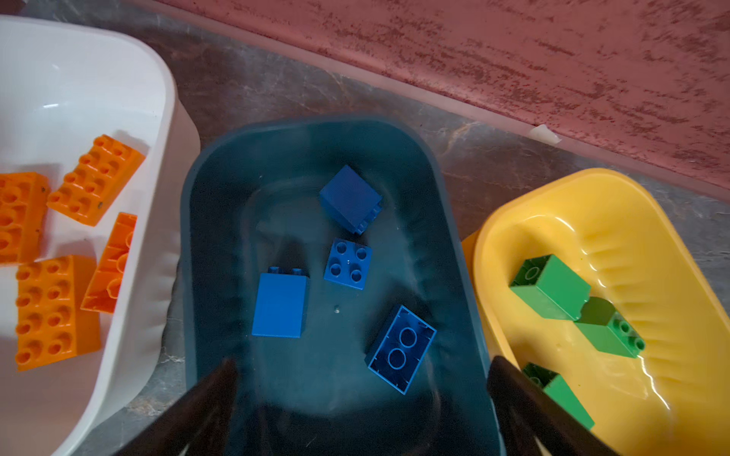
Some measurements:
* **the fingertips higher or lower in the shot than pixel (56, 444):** Higher
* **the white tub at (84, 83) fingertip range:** 28.9cm
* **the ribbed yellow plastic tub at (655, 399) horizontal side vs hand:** Right
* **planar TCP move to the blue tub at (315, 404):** 3.3cm left and 11.0cm down
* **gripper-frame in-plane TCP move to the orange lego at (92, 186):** 20.3cm left and 2.6cm up
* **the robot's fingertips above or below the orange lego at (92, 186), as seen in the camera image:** Below
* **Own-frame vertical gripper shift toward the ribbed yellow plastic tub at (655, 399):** Down
